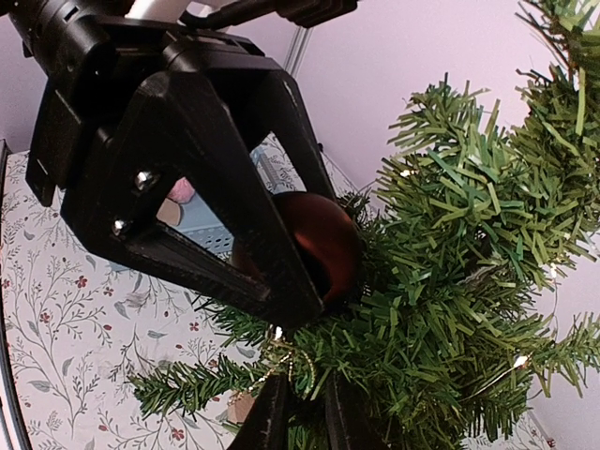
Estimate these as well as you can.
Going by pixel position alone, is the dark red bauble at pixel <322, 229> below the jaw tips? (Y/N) N.
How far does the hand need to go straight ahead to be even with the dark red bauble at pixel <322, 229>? 2.8 cm more.
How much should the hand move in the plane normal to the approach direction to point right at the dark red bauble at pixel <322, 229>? It's 0.5 cm right and 4.3 cm up.
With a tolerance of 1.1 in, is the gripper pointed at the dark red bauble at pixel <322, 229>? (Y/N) N
